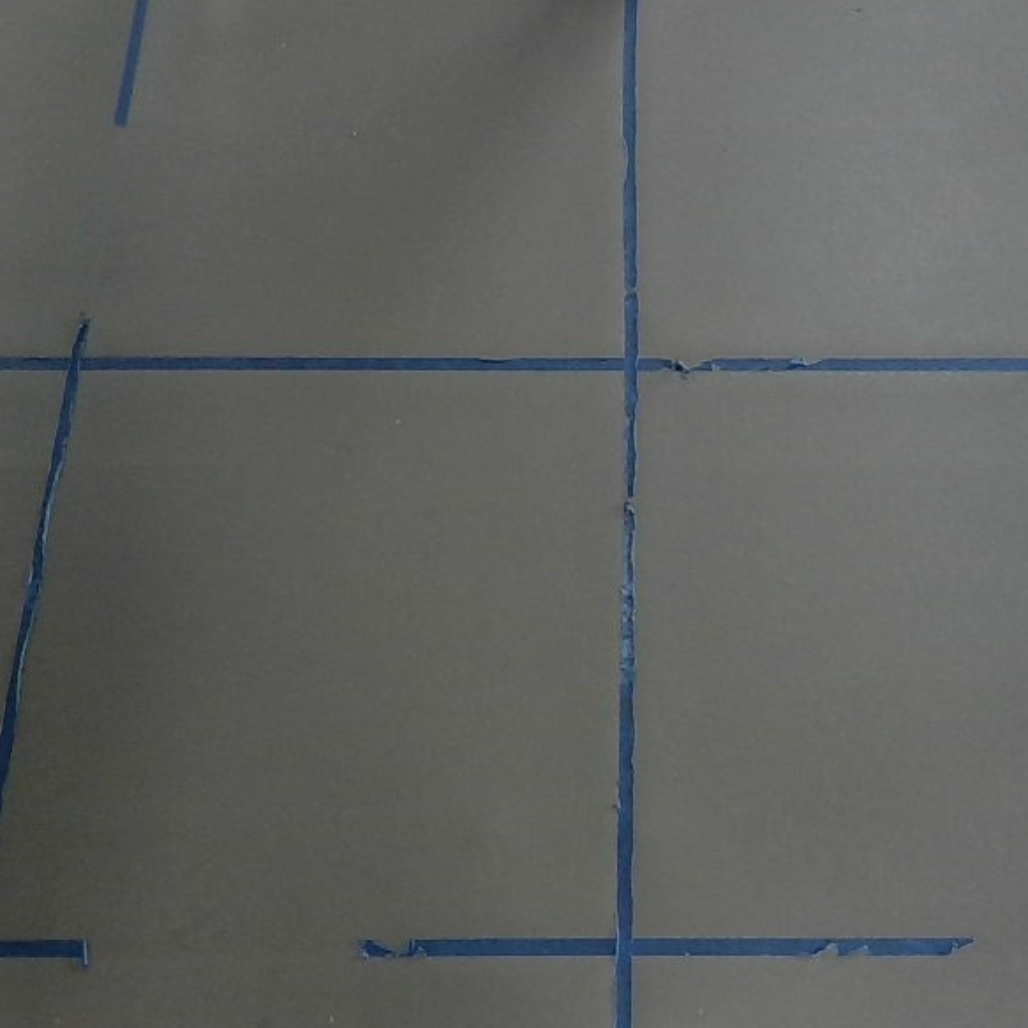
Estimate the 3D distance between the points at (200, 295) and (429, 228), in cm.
17.8
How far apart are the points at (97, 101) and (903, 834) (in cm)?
83.0
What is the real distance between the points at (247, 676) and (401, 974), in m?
0.22
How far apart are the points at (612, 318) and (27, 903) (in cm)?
55.0
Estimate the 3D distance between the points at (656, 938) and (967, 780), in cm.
22.3
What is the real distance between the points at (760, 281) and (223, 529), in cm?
43.1
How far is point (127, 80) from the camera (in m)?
0.98
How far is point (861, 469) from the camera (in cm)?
87.3
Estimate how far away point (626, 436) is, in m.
0.88
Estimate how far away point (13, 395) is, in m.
0.89
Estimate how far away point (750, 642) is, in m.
0.83
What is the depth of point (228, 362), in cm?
89.7
